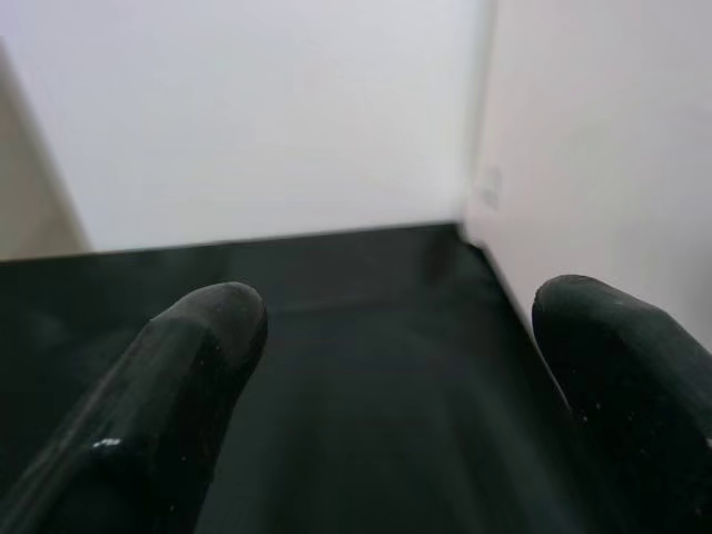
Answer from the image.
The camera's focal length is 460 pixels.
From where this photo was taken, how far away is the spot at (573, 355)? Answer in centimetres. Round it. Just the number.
9
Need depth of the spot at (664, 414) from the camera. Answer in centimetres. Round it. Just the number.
6
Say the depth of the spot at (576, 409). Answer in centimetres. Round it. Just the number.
9
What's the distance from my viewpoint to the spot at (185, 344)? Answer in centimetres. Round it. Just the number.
7
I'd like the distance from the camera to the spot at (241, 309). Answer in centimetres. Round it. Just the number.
9
